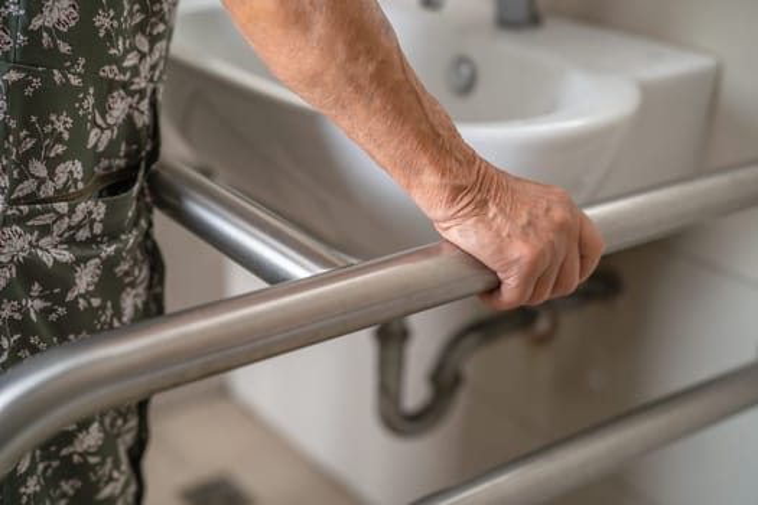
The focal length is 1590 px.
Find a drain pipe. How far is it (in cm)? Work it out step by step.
Position in the image: (461, 351)
Edges: (380, 400), (614, 273)
Size in pixels = sqrt((614 - 380)^2 + (400 - 273)^2) = 266 px
Physical size: about 29.0 cm
Distance = focal length * physical size / size in pixels = 1590 * 29.0 / 266 = 173.3 cm
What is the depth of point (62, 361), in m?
0.929
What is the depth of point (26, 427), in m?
0.922
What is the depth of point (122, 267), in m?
1.204
